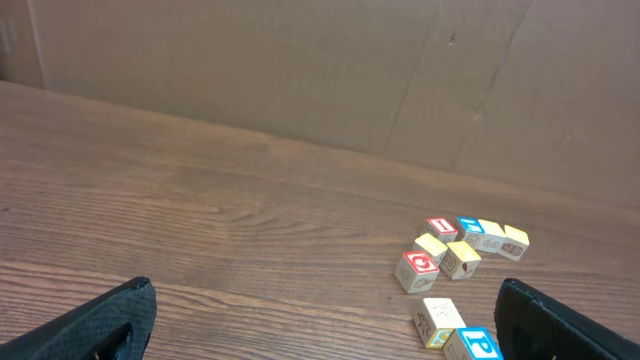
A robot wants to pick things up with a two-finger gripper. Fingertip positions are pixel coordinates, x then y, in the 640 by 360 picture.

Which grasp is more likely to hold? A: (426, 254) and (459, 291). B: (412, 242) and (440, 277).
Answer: B

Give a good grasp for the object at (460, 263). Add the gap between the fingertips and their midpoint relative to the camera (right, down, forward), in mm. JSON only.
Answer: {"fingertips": [[409, 243], [440, 276]], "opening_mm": 55, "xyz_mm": [120, 91, 377]}

